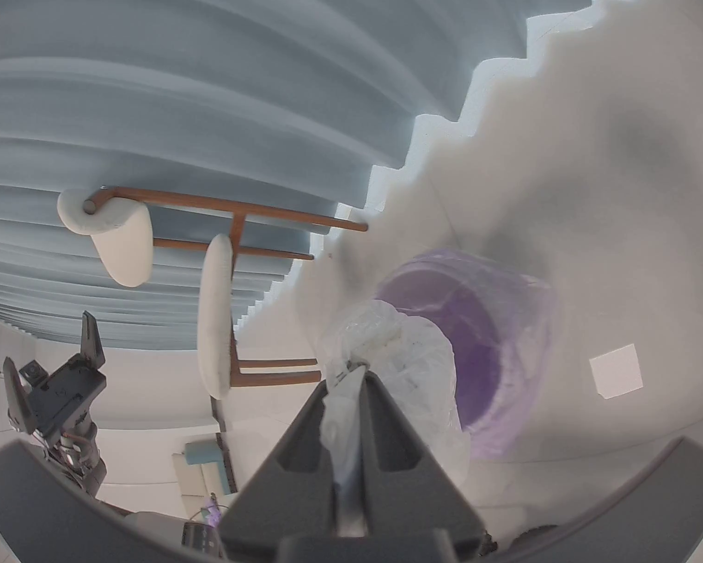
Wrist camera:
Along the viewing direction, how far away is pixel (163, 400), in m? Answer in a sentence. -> Seen from the camera, pixel (163, 400) lies at a depth of 2.630 metres.
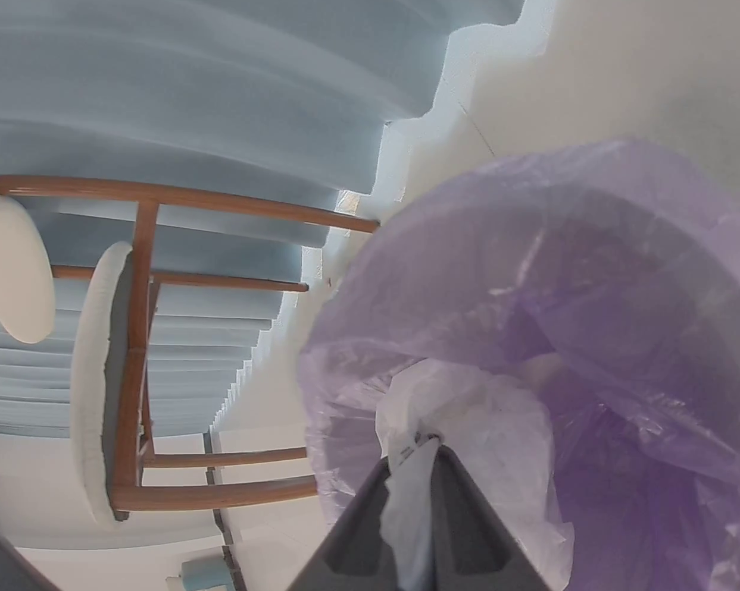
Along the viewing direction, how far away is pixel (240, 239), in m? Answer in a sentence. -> Seen from the camera, pixel (240, 239) lies at a depth of 0.717 metres.
